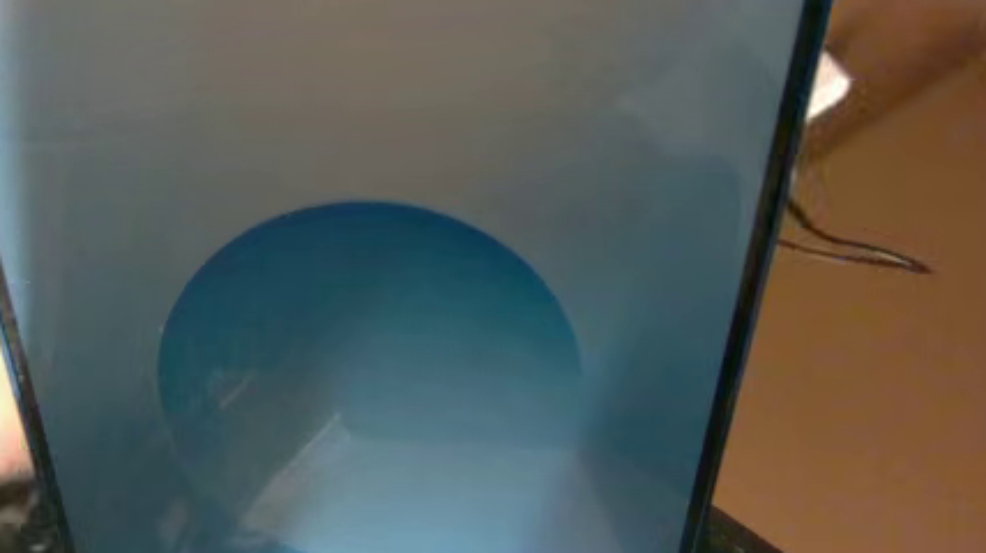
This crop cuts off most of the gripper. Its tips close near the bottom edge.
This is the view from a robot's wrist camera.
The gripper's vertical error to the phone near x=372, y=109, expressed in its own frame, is 6cm up.
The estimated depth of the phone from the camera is 7cm.
